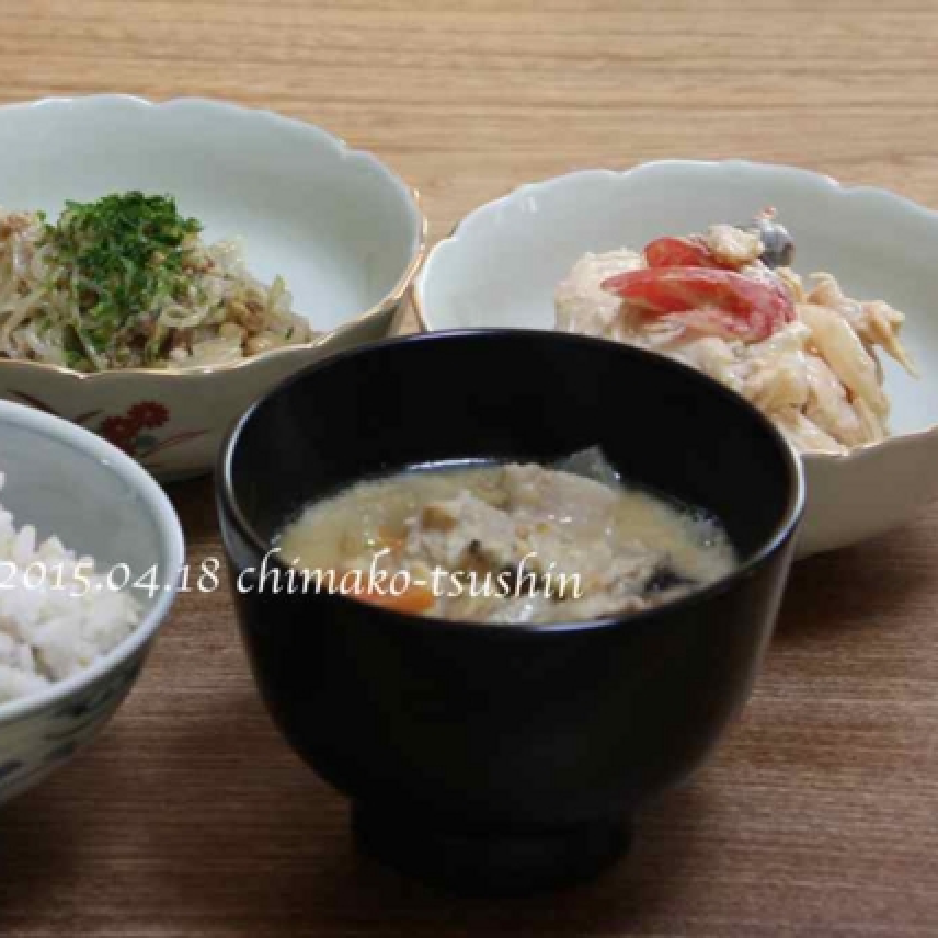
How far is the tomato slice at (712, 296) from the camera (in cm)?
85.4
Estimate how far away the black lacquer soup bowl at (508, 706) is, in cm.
72.3
